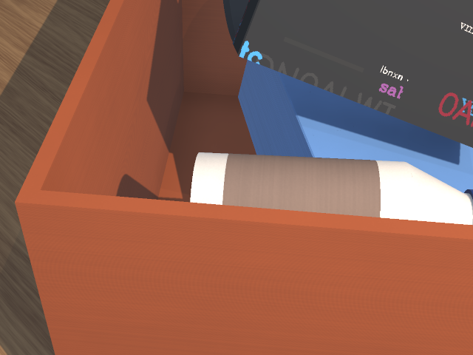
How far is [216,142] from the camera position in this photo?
63.6cm

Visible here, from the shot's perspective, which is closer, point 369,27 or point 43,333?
point 369,27

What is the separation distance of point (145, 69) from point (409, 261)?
0.270 metres

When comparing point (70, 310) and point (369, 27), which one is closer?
point (70, 310)

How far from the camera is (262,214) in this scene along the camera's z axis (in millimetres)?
260

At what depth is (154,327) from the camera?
30.9 cm

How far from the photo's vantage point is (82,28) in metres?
0.791

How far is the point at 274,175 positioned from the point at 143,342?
0.335 ft

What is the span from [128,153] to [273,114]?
0.338 ft

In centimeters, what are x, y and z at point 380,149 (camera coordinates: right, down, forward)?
(8.9, -1.7, 40.8)

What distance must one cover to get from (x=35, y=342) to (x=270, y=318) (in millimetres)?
238

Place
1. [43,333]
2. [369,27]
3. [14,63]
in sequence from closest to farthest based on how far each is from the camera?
[369,27] < [43,333] < [14,63]

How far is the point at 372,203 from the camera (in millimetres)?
302

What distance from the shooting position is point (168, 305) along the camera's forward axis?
0.297m

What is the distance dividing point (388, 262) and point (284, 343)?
7.2cm

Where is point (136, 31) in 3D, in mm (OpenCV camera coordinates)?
(-65, -94, 429)

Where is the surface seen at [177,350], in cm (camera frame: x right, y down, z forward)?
(-2.9, 8.3, 32.0)

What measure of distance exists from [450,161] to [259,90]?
14.9cm

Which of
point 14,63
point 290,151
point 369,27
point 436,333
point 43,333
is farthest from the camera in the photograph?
point 14,63

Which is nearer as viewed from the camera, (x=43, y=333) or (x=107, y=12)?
(x=107, y=12)

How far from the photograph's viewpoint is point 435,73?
0.365m

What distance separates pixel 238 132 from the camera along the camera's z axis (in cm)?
64.9

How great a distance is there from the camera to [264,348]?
1.029 feet
